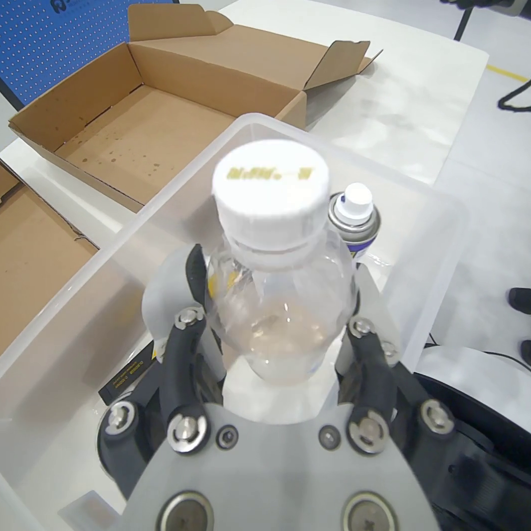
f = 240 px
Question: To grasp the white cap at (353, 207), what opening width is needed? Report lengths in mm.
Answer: It's about 22 mm across.

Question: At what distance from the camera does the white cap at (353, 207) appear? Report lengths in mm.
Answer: Roughly 144 mm.

